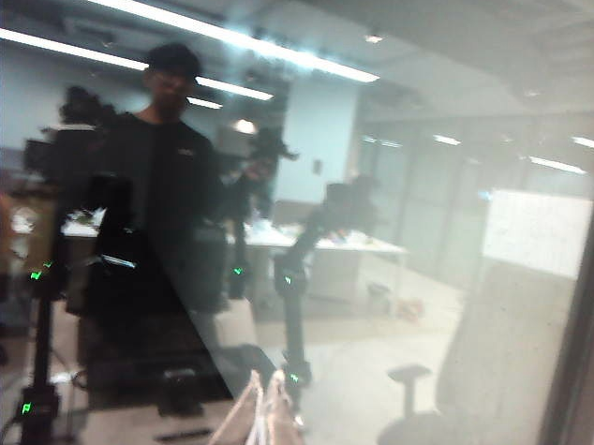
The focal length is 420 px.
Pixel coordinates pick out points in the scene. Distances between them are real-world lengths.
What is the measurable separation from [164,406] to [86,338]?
384 millimetres

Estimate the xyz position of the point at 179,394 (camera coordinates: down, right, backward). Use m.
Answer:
(0.461, -0.314, -1.147)

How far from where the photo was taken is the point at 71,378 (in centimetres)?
120.7

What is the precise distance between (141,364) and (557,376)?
42.05 inches

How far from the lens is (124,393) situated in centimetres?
115.3

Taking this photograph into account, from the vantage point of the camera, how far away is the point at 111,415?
109.0 centimetres

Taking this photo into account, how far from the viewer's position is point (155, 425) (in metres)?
1.077

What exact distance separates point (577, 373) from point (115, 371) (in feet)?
3.683

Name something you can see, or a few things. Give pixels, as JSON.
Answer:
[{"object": "glass", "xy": [392, 279]}]

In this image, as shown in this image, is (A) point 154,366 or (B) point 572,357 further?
(A) point 154,366

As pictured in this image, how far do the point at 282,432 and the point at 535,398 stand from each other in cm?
82.9

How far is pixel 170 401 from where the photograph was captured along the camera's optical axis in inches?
44.95

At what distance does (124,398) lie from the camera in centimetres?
114.8

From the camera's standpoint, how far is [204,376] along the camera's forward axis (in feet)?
4.111

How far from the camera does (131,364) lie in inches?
49.61

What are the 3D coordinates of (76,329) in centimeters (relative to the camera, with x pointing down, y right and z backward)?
(34.2, -70.5, -138.2)
